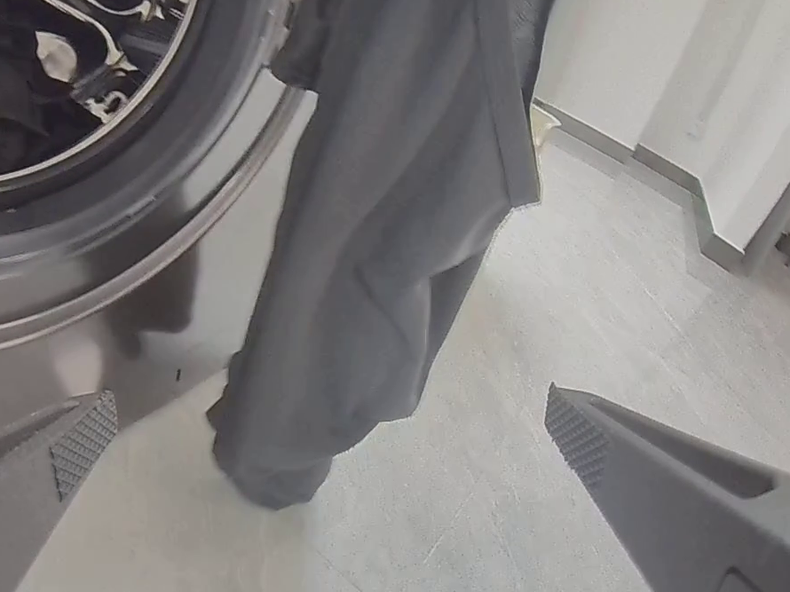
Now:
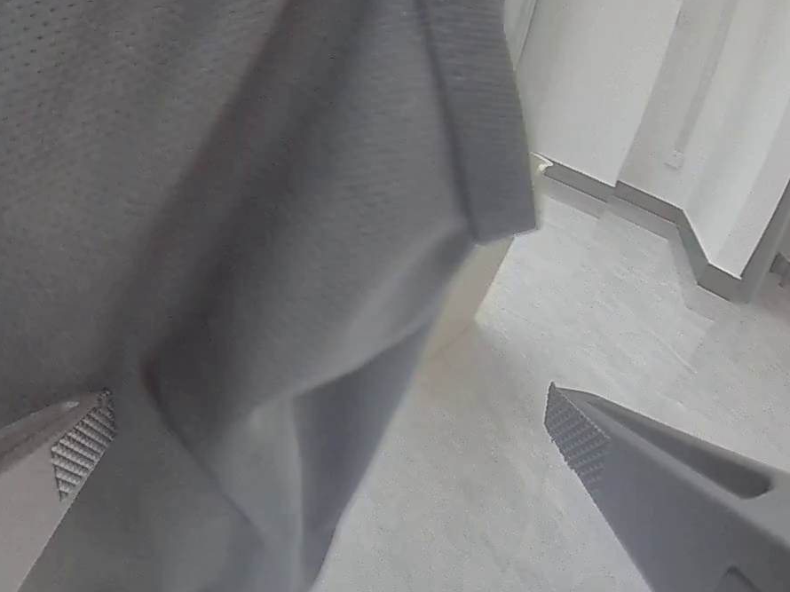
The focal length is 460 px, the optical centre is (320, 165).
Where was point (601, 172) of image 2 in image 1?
[621, 135]
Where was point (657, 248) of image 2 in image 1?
[667, 213]
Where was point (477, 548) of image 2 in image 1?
[456, 457]
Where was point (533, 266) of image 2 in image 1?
[541, 218]
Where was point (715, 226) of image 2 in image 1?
[725, 200]
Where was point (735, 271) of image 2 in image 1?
[739, 245]
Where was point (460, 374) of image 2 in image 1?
[458, 309]
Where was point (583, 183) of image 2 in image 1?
[602, 143]
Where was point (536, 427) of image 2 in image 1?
[522, 362]
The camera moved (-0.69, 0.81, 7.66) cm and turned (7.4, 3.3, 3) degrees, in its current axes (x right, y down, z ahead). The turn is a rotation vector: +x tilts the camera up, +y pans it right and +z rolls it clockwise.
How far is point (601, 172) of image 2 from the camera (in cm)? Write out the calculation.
Match in image 1: (621, 135)
Lens distortion: too large to triangulate
Estimated depth ≈ 203.1 cm
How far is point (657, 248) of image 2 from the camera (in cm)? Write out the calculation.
Match in image 1: (667, 213)
Lens distortion: too large to triangulate
Estimated depth ≈ 160.9 cm
